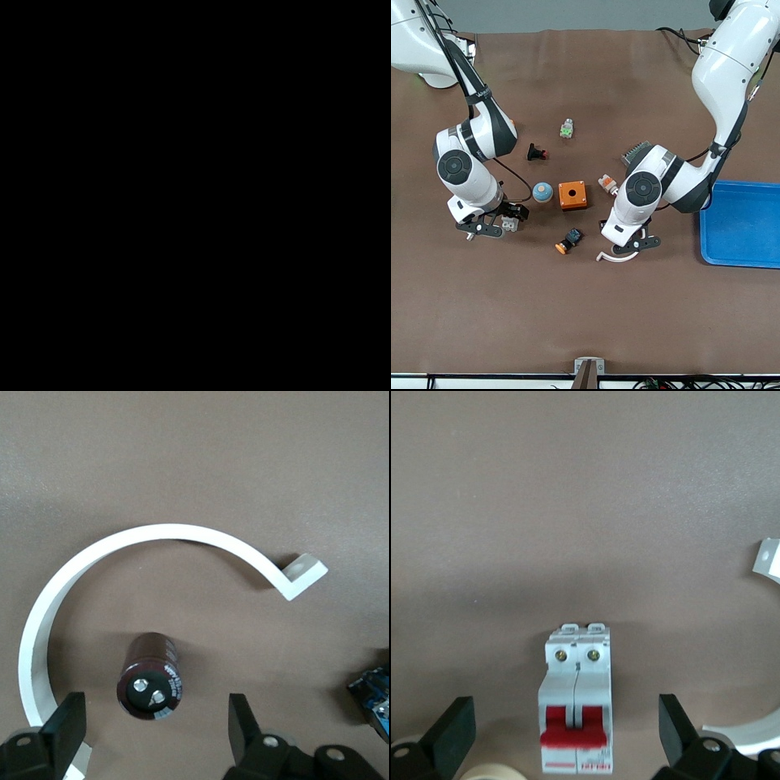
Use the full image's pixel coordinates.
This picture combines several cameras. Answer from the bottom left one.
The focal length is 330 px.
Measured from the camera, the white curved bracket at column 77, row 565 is 6.3in away.
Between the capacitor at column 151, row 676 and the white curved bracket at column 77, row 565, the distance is 2.5in.
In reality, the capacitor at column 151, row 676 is 1.1in wide.
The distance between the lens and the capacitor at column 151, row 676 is 5.8in.
